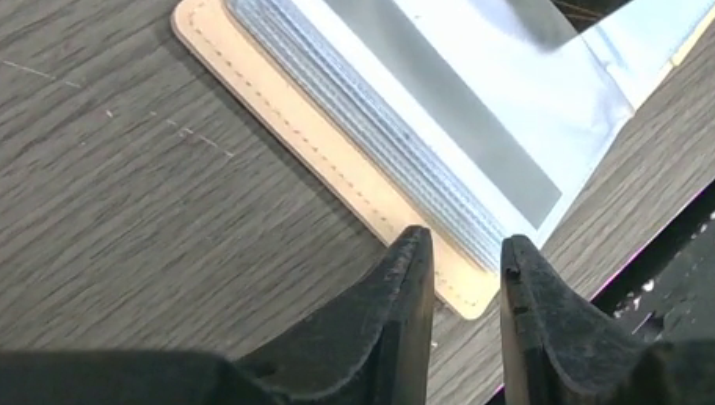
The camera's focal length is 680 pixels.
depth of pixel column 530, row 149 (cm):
17.1
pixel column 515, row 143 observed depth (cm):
16.9
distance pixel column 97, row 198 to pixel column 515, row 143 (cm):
9.6
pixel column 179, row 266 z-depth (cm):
16.0
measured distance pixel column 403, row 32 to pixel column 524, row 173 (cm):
4.8
